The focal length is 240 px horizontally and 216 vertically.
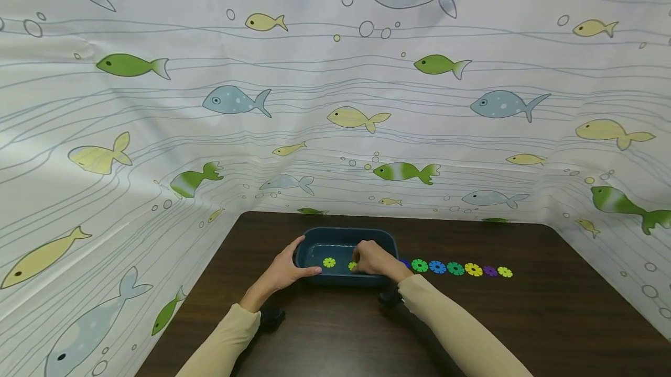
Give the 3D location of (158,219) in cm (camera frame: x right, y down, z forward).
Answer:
(-33.9, 6.5, 45.2)

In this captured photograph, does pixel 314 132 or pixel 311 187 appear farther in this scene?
pixel 311 187

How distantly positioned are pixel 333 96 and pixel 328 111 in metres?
0.04

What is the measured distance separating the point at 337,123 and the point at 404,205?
0.35 meters

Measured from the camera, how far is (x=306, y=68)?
0.47 metres

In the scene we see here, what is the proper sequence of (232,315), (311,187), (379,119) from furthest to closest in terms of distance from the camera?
1. (311,187)
2. (379,119)
3. (232,315)

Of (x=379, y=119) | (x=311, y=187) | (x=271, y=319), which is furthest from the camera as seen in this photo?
(x=311, y=187)

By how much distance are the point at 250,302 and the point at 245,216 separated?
1.292 ft

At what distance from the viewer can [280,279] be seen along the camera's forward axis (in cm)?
49.7

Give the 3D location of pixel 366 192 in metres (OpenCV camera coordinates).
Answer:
(0.079, 0.014, 0.721)

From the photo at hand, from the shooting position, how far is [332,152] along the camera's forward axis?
640 millimetres

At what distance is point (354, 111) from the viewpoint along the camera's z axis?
0.57 metres

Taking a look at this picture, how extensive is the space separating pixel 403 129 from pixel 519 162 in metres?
0.30

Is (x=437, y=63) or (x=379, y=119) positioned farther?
(x=379, y=119)

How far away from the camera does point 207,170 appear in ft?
2.05

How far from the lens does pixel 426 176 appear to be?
2.169 ft

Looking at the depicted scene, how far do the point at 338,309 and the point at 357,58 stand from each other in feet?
1.90

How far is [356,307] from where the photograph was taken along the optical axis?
21.07 inches

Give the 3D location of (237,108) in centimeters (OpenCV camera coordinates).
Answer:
(-22.6, -19.4, 53.1)

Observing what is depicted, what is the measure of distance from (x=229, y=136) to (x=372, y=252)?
1.467 ft

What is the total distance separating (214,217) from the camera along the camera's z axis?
642 millimetres

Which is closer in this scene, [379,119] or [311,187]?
[379,119]

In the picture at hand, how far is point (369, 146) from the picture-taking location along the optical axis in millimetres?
616
